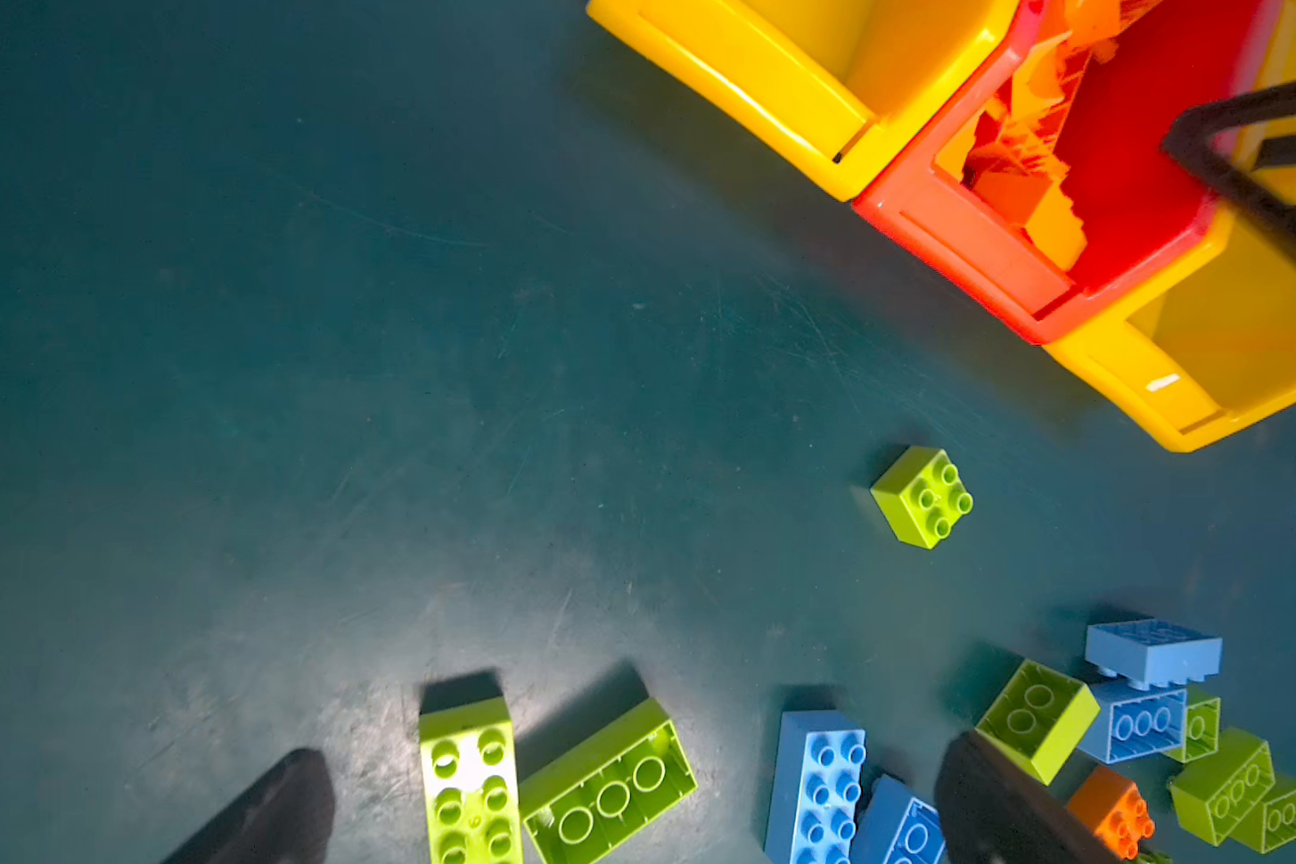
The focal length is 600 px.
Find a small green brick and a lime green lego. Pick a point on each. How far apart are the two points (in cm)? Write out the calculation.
Small green brick: pixel (1222, 784), depth ~ 35.9 cm
Lime green lego: pixel (604, 791), depth ~ 22.9 cm
Difference in the image plane ~ 37.5 cm
Depth difference = 35.9 - 22.9 = 13.0 cm
Straight-line distance = sqrt(difference in the image plane**2 + depth difference**2) = sqrt(37.5**2 + 13.0**2) = 39.7 cm
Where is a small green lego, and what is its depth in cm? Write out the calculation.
Location: (919, 494)
Edge pixels: (889, 523), (956, 468)
Apparent span = sqrt((956 - 889)**2 + (523 - 468)**2) = 87 px
Physical span ~ 3.8 cm
Distance = focal length * physical span / apparent span = 600 * 3.8 / 87 = 26.2 cm
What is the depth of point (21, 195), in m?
0.176
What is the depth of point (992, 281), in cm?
25.7
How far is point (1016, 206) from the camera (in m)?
0.253
